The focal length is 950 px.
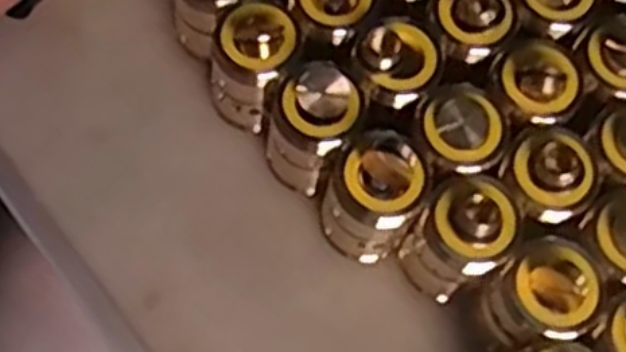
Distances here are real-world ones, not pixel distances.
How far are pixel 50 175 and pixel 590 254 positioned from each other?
0.23 metres

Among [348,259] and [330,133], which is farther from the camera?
[348,259]

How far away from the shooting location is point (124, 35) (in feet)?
1.49

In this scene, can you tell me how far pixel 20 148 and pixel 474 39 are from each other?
0.21 metres

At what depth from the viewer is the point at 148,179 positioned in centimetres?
43.7

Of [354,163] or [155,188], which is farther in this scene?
[155,188]

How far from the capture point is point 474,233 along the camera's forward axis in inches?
14.67

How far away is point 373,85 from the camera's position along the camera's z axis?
403 millimetres

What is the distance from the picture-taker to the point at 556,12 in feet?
1.37

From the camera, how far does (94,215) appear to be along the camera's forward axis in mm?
428

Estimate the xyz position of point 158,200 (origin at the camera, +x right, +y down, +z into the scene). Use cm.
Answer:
(-7.1, 1.1, 43.3)

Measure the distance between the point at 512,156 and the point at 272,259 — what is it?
0.11 metres

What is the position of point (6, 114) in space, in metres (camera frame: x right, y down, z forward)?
(-0.141, -0.028, 0.430)

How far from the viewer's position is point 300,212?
17.22 inches

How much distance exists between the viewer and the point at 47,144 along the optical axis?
43.3 centimetres

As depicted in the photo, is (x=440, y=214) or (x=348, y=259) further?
(x=348, y=259)

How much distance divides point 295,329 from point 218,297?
0.04 metres

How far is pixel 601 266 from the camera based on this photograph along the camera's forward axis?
0.38 m

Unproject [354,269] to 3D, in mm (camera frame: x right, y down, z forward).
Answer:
(18, 41, 428)

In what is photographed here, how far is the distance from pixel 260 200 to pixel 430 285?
8.5cm

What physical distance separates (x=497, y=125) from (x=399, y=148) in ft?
0.14
